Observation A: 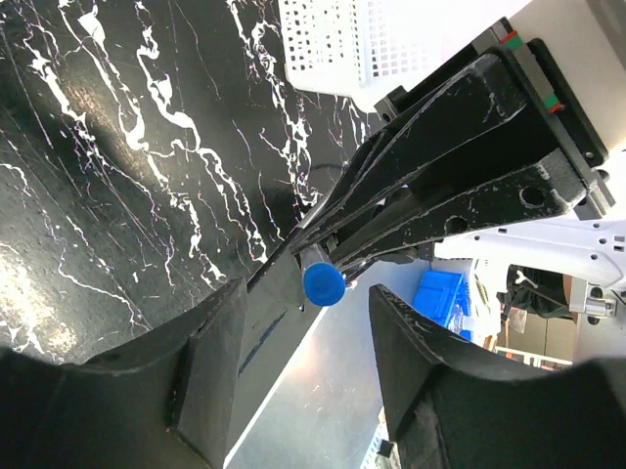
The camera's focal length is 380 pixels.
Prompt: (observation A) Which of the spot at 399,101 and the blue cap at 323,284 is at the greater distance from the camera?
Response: The spot at 399,101

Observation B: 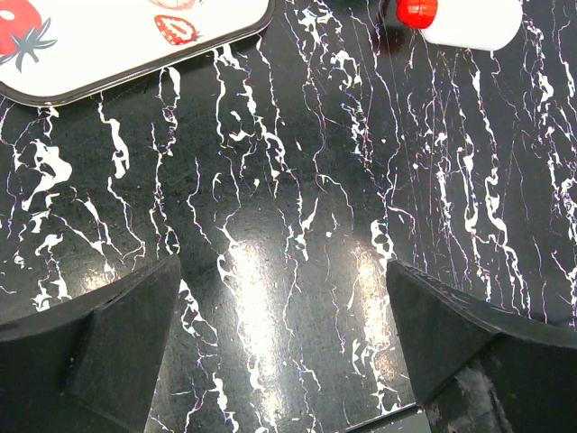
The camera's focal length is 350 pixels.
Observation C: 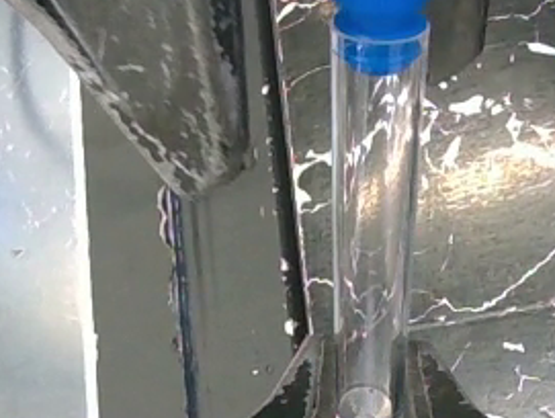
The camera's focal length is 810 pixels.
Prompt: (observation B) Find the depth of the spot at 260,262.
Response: 0.336 m

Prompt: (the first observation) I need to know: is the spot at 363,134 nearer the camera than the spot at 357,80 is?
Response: No

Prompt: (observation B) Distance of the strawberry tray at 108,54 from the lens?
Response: 0.304 m

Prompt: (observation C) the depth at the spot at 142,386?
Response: 0.396 m

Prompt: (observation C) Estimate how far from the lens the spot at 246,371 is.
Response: 0.363 m

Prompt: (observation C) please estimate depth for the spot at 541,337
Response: 0.289 m

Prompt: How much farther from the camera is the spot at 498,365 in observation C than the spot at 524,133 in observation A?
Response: 0.164 m

